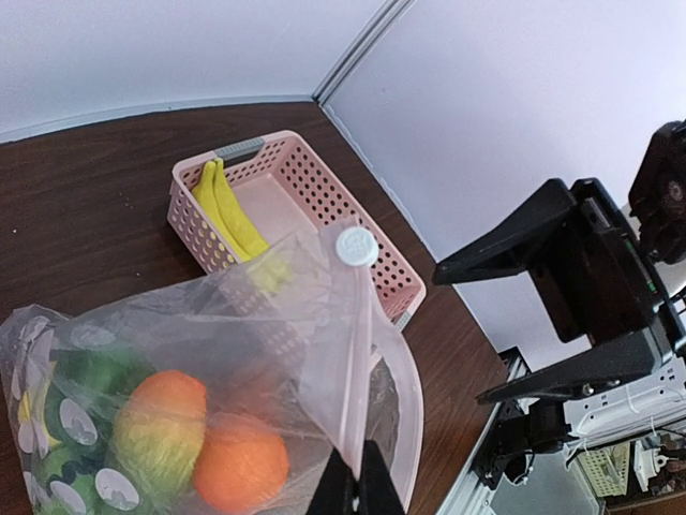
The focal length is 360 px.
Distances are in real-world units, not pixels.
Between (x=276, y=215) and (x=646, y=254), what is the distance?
0.446m

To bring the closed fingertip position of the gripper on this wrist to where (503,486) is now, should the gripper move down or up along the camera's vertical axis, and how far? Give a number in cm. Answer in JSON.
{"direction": "down", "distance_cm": 31.6}

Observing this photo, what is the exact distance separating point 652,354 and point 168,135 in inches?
22.04

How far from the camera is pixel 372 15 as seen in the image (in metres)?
0.593

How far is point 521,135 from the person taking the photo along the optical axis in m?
0.565

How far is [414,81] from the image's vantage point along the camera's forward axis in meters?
0.637

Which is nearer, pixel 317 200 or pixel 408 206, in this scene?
pixel 317 200

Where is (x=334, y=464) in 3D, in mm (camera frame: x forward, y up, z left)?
(77, -46, 4)

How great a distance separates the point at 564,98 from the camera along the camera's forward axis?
0.497 meters

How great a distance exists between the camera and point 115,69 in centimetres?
35.9

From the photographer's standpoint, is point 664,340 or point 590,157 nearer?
point 664,340

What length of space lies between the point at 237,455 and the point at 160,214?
0.305 m

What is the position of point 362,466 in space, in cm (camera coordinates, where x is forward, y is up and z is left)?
(7.6, -4.6, -0.2)

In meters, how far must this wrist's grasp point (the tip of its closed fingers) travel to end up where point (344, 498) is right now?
0.028

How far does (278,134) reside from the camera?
0.458m

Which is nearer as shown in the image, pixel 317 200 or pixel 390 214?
pixel 317 200

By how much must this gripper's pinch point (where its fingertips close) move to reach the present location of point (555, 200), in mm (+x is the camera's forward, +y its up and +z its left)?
(60, 86, -97)

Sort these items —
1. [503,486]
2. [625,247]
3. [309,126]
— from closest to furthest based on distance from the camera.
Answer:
[625,247] < [503,486] < [309,126]

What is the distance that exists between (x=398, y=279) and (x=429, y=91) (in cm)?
38.9

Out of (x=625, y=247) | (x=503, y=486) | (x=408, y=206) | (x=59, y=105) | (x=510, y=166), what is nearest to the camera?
(x=625, y=247)

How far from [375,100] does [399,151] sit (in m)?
0.121

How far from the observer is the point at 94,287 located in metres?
0.303

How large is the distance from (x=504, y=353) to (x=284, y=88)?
72.8 cm

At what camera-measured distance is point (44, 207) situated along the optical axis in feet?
0.966

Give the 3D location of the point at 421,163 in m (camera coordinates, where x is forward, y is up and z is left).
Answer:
(0.691, 0.209, -0.139)

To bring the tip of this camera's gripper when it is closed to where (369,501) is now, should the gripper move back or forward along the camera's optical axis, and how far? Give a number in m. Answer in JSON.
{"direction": "back", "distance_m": 0.029}

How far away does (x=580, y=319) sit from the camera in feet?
0.560
